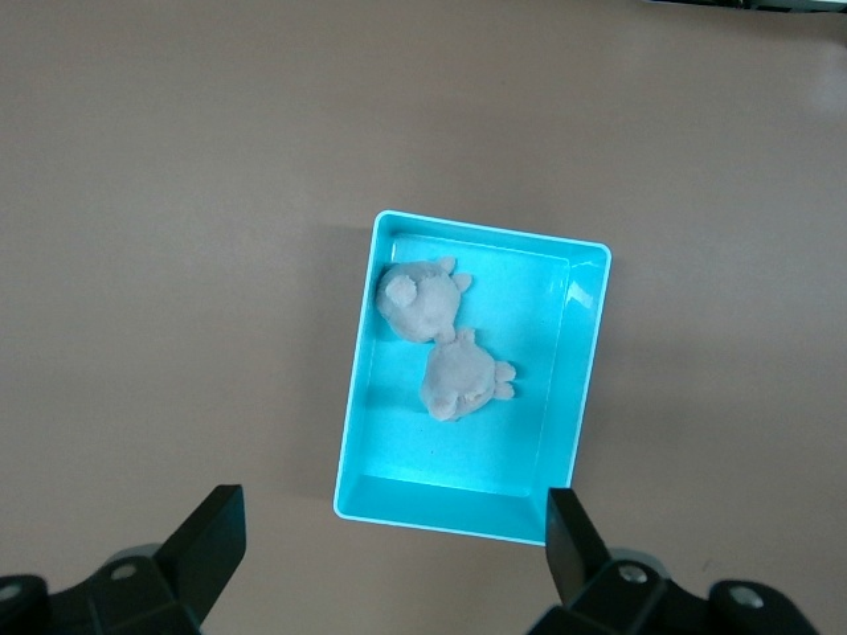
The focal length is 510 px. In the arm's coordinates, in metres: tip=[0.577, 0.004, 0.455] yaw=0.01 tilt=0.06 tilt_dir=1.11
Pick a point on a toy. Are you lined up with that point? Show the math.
Toy: at (463, 377)
Spot straight below the gripper: (410, 360)
Gap right in the picture ≈ 0.058 m
Gap up in the picture ≈ -0.012 m
Picture right, in the arm's axes = (cos(yaw), sin(yaw)) = (cos(0.01), sin(0.01)) = (1.000, 0.010)
Picture up, in the arm's axes = (-sin(yaw), cos(yaw)) = (-0.010, 1.000)
Move = gap right × picture right + gap up × picture up = 0.058 × (1.000, 0.010) + (-0.012) × (-0.010, 1.000) = (0.058, -0.011) m
New position = tip + move = (0.577, 0.004) + (0.058, -0.011) = (0.635, -0.007) m
Distance to move = √(0.058² + (-0.011)²) = 0.059 m
Lined up (within 0.02 m)? 0.059 ≥ 0.02, so no
